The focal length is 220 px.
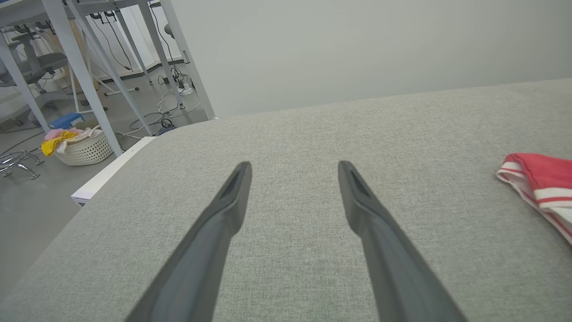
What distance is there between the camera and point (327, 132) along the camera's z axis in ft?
1.03

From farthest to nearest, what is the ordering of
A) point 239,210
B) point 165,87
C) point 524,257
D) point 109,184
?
1. point 165,87
2. point 109,184
3. point 524,257
4. point 239,210

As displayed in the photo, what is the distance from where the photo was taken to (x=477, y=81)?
57.3cm

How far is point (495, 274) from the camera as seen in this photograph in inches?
5.67

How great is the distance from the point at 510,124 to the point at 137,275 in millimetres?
448

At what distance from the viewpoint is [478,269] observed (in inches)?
5.86

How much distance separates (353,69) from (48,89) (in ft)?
10.92

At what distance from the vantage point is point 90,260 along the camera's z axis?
0.22 meters

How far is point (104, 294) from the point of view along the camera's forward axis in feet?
0.61

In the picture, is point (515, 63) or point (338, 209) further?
point (515, 63)

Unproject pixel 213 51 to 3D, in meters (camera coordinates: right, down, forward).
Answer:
(-0.200, -0.283, 0.599)

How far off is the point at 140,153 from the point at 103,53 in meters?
1.04

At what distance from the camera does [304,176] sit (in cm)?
25.0

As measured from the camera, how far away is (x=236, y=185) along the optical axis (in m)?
0.09

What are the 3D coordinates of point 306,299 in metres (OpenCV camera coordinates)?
(0.015, 0.108, 0.157)

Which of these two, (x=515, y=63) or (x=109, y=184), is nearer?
(x=109, y=184)

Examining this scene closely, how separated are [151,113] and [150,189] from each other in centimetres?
158.4

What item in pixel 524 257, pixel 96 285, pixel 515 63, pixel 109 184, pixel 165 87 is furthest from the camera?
pixel 165 87

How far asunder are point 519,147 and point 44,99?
336.3 centimetres

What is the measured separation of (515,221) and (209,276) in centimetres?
23.5

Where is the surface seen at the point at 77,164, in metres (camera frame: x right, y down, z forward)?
(-1.119, 0.061, 1.120)

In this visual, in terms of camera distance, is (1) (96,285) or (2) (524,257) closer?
(2) (524,257)

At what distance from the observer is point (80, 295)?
0.621 feet
